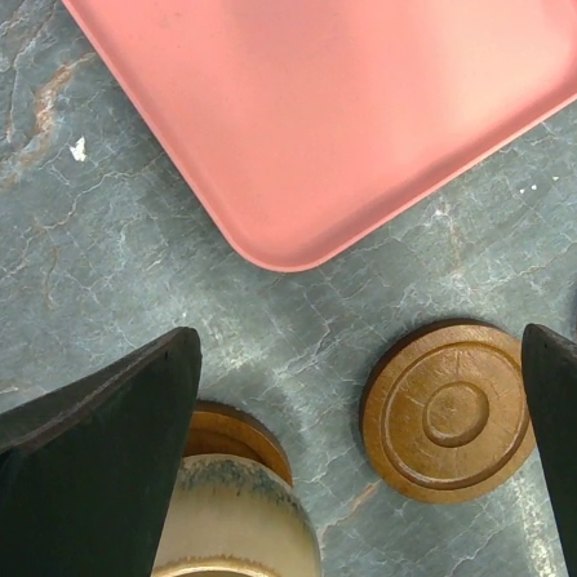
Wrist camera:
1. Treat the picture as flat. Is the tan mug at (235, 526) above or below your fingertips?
Below
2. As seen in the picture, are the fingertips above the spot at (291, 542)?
Yes
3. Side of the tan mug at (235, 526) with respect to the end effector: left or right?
Left
